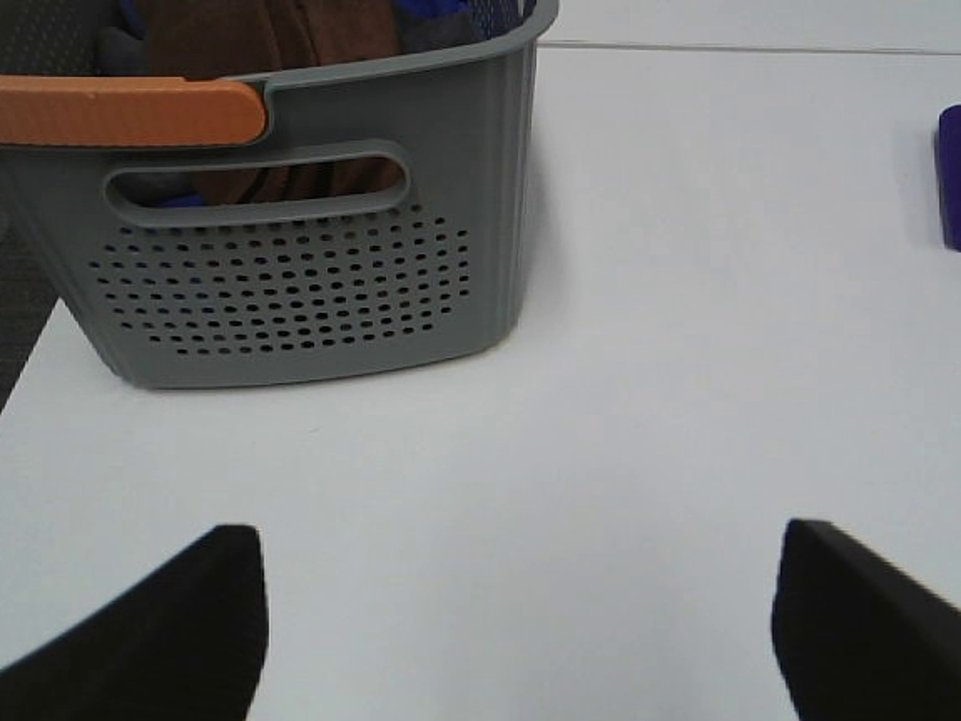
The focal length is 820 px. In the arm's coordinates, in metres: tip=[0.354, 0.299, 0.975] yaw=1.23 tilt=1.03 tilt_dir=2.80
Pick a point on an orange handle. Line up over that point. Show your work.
Orange handle: pixel (124, 111)
Spot straight below the gripper: below the picture
Gap right in the picture ≈ -0.140 m
Gap up in the picture ≈ 0.207 m
Picture right, in the arm's axes = (cos(yaw), sin(yaw)) = (cos(1.23), sin(1.23)) = (0.334, 0.942)
Picture up, in the arm's axes = (-sin(yaw), cos(yaw)) = (-0.942, 0.334)
Move = gap right × picture right + gap up × picture up = -0.140 × (0.334, 0.942) + 0.207 × (-0.942, 0.334) = (-0.242, -0.063) m
New position = tip + move = (0.354, 0.299) + (-0.242, -0.063) = (0.112, 0.236) m
Length of the move = √((-0.242)² + (-0.063)²) = 0.250 m
Lined up to begin with (within 0.02 m)? 0.250 ≥ 0.02, so no
